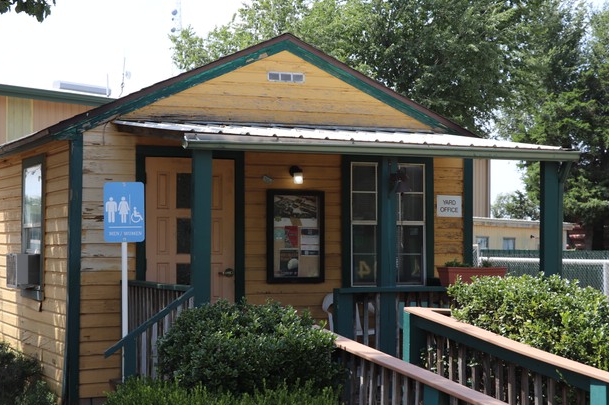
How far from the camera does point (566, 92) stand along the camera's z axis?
119 feet

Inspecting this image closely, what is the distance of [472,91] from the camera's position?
25320mm

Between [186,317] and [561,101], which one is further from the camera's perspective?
[561,101]

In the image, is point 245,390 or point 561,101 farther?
point 561,101

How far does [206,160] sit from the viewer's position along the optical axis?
24.6 feet

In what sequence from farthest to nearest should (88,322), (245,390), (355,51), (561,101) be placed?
(561,101) > (355,51) > (88,322) > (245,390)

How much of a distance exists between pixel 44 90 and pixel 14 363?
12369 millimetres

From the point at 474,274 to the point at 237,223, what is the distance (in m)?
2.68

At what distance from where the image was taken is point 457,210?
10.5 metres

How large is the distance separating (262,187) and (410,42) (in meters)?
17.0

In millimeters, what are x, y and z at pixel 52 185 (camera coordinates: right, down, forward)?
(-2739, -185, 9202)

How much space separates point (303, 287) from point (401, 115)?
243 centimetres

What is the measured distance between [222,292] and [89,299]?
159 centimetres

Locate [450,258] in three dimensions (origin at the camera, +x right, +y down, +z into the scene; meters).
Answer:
(1.78, 0.68, 10.47)

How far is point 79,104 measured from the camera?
70.0 feet

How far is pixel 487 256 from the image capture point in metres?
22.4

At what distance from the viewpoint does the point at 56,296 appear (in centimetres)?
907

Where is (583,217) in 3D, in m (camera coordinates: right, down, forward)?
(11.32, 0.61, 35.11)

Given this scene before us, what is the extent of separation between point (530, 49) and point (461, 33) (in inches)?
187

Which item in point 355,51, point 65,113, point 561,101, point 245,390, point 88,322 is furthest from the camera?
point 561,101

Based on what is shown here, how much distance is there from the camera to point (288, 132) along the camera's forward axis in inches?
341

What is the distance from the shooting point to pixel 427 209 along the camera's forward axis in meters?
10.3
